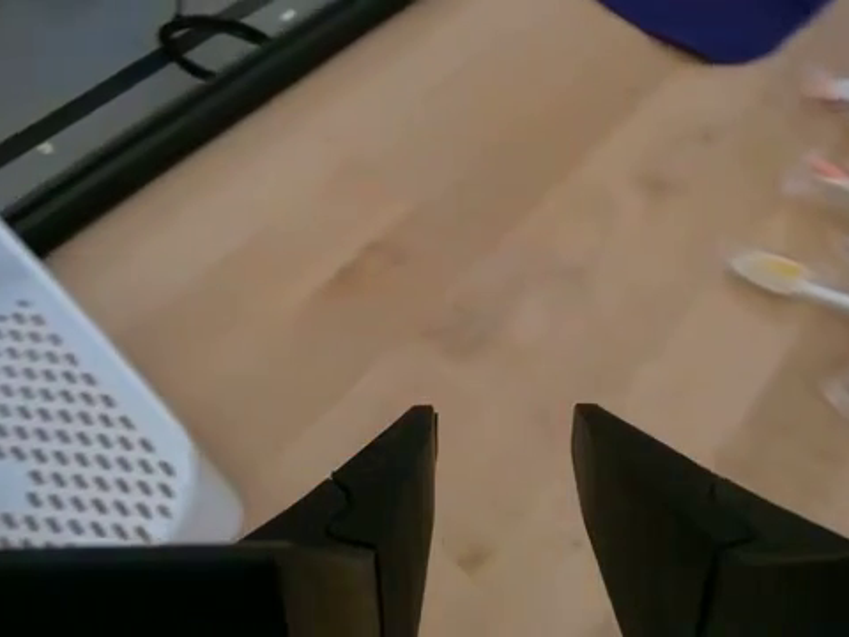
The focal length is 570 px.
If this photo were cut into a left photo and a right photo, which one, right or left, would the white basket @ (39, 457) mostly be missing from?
right

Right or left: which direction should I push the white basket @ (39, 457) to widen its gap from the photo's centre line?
left

